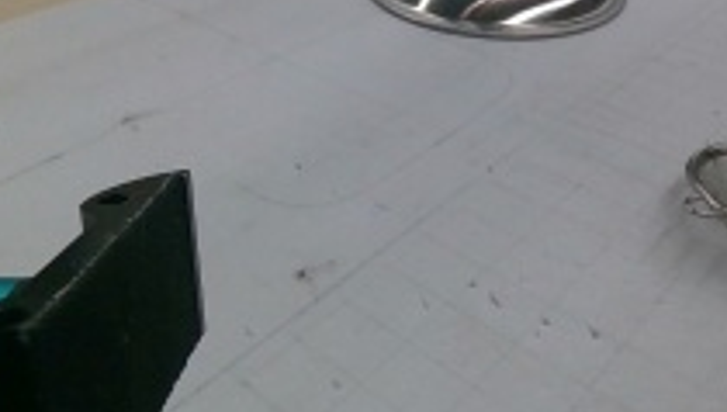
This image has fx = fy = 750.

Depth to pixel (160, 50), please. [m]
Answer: That's 0.359 meters.
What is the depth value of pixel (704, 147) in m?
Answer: About 0.291 meters from the camera.
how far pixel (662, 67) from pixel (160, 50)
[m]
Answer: About 0.237 meters apart.
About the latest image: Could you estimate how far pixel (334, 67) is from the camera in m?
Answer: Somewhere near 0.344 meters.
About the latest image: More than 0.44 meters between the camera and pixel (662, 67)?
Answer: no
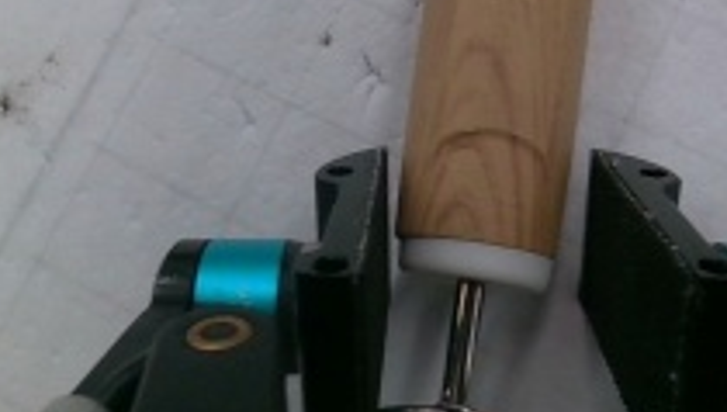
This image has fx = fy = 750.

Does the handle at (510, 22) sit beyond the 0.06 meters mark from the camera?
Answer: yes
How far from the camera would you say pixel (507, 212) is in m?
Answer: 0.084 meters, roughly.
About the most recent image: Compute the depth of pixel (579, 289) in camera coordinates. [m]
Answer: Pixel (579, 289) sits about 0.107 meters away.
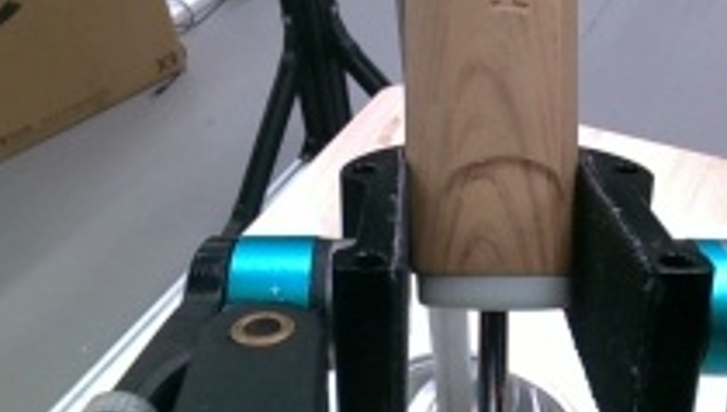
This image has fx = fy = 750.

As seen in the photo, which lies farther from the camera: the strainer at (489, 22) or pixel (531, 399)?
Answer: Pixel (531, 399) is farther.
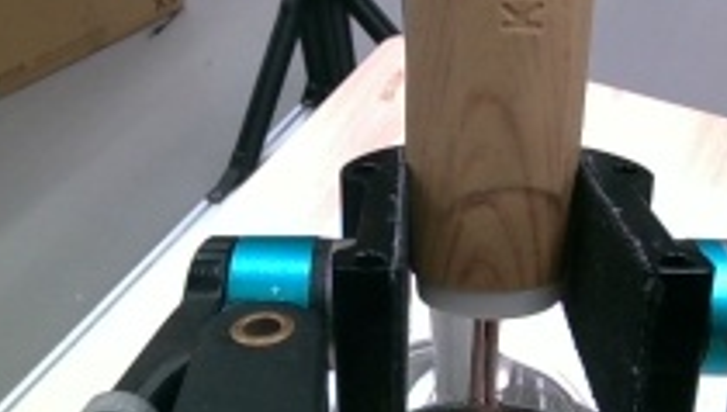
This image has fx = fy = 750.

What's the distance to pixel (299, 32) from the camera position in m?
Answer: It's roughly 1.420 meters from the lens.
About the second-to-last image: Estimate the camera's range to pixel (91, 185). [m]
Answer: About 1.679 meters.
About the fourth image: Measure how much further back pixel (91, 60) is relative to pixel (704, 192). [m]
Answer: About 1.313 meters further away.
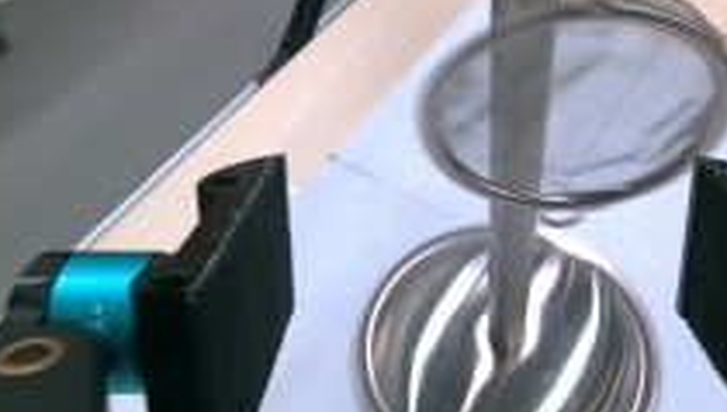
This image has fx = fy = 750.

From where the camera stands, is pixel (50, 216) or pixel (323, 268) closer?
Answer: I'd say pixel (323, 268).
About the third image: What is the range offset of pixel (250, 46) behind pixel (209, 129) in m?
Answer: Around 0.289 meters deeper.
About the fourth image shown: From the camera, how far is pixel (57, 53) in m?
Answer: About 1.766 meters.
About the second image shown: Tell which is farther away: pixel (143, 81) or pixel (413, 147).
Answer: Pixel (143, 81) sits farther back.
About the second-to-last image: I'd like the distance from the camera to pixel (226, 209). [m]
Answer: I'd estimate 0.552 meters.
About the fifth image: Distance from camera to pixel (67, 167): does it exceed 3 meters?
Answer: no
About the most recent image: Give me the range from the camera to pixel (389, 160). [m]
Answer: Estimated at 0.450 meters.
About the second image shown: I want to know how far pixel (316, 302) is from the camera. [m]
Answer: Its depth is about 0.068 meters.
